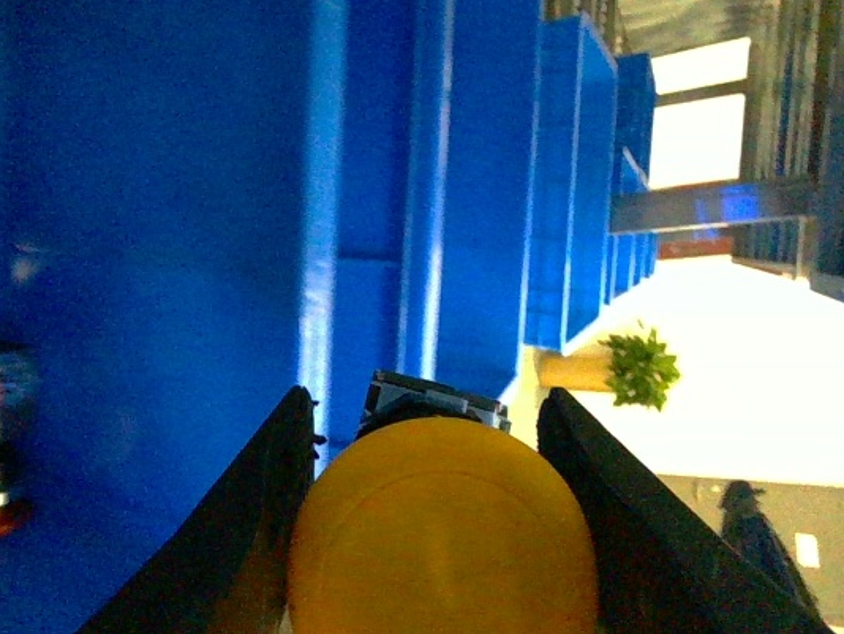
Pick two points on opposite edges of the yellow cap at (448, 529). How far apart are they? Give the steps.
Real span ≈ 3.5 cm
Edges: (294, 529), (588, 529)
Span in pixels = 588 - 294 = 294 px
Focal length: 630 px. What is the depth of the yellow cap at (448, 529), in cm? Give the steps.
Distance = focal length · real span / span in pixels = 630 · 3.5 / 294 = 7.5 cm
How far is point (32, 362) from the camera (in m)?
0.275
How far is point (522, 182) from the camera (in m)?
0.608
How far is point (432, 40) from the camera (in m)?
0.294
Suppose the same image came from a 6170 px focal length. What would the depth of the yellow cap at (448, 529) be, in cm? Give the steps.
Distance = focal length · real span / span in pixels = 6170 · 3.5 / 294 = 73.5 cm
